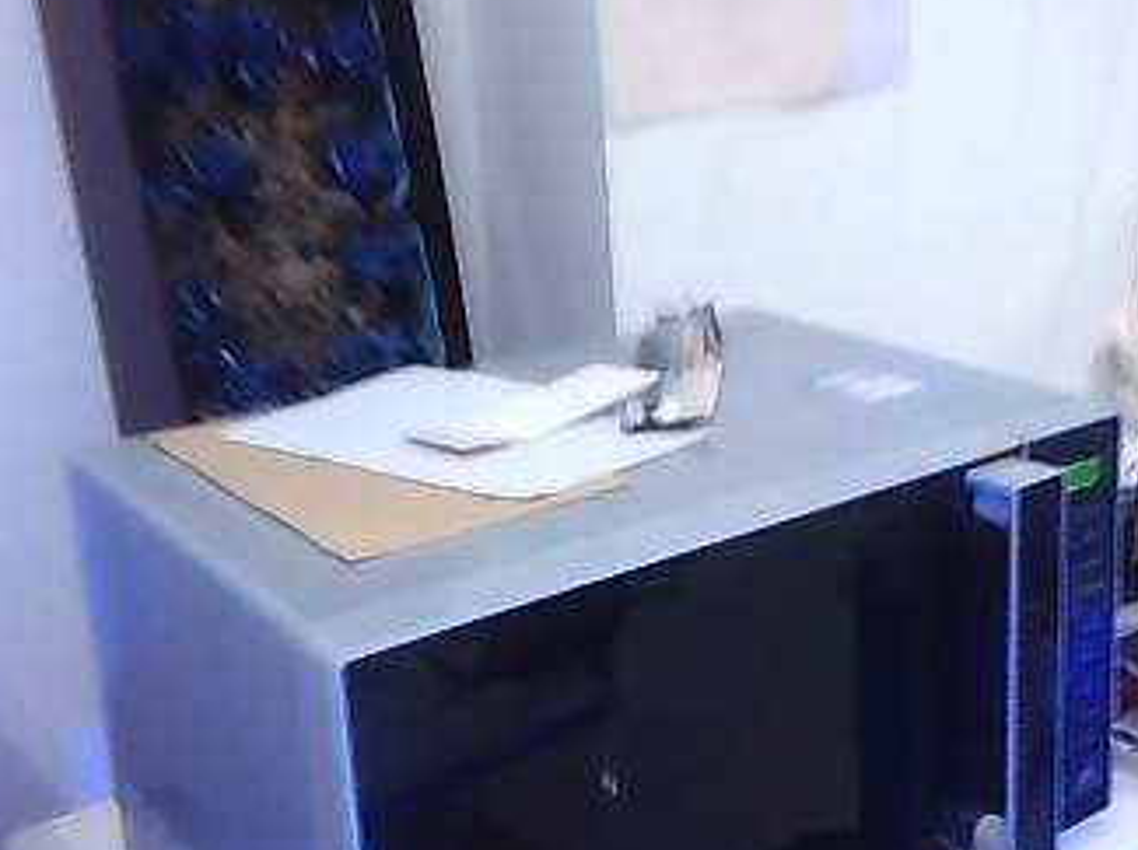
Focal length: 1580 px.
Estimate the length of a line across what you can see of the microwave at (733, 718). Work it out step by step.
True span ≈ 54.7 cm
Opposite edges: (126, 846), (1110, 639)
Span in pixels = √((1110 − 126)² + (846 − 639)²) = 1006 px
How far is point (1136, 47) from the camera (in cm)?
145.3
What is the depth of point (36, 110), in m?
1.068
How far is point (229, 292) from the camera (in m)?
1.040
